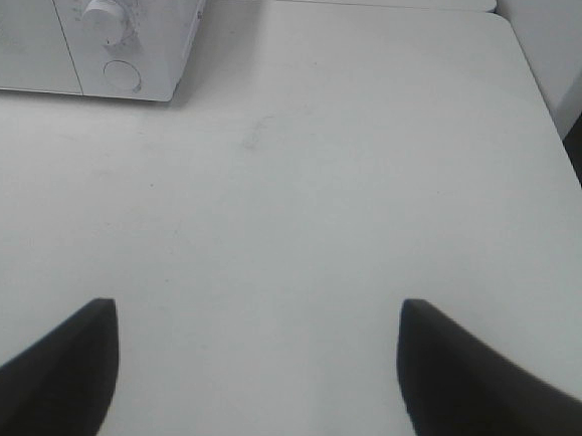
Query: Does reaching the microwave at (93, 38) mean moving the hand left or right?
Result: The microwave at (93, 38)? left.
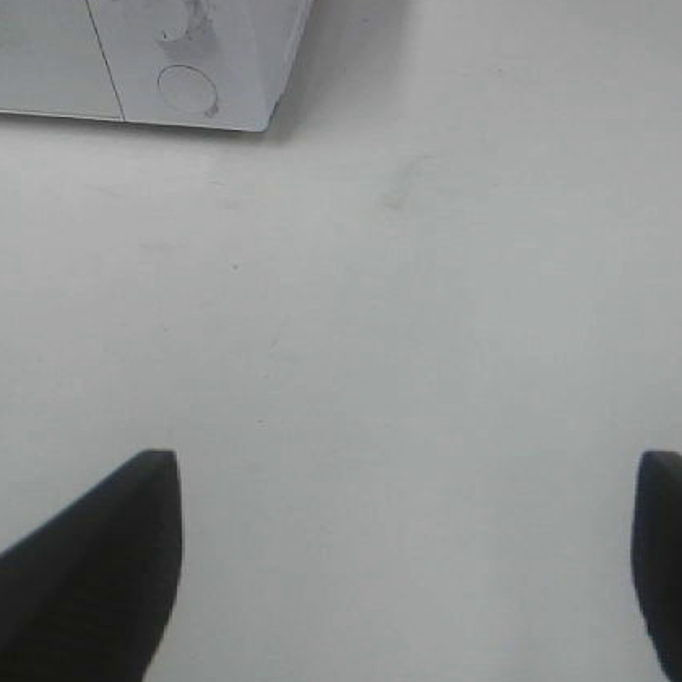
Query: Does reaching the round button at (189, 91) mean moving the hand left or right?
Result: The round button at (189, 91)? left.
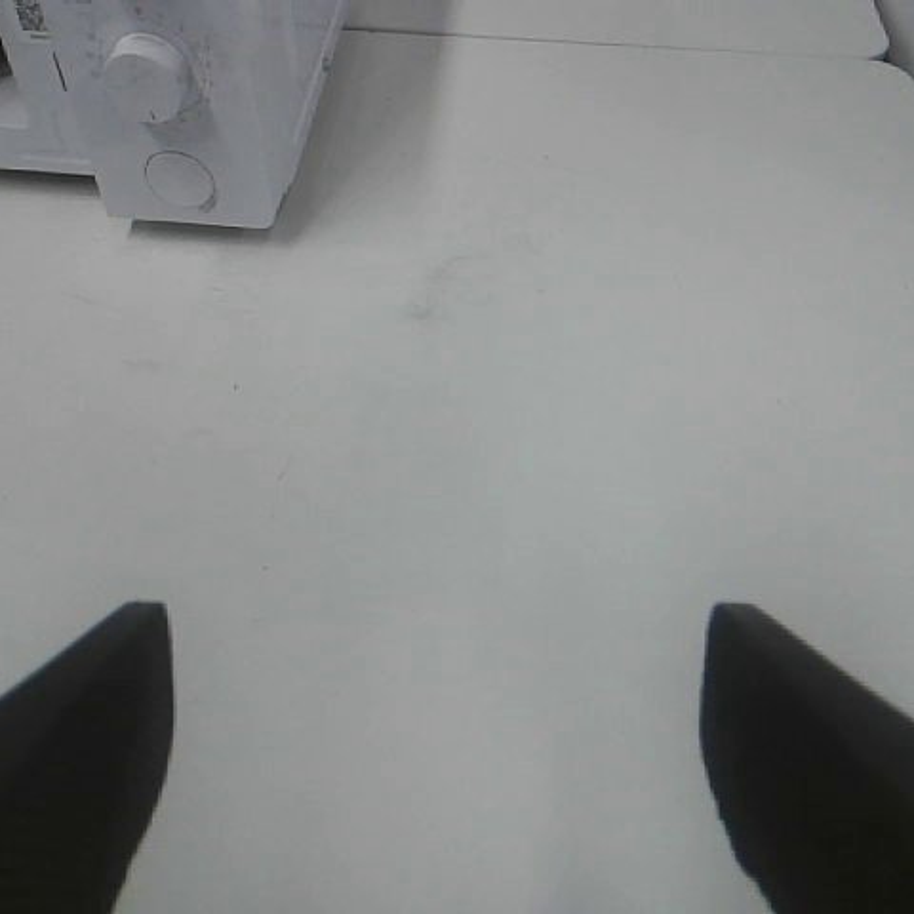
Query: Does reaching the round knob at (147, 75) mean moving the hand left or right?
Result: The round knob at (147, 75)? left.
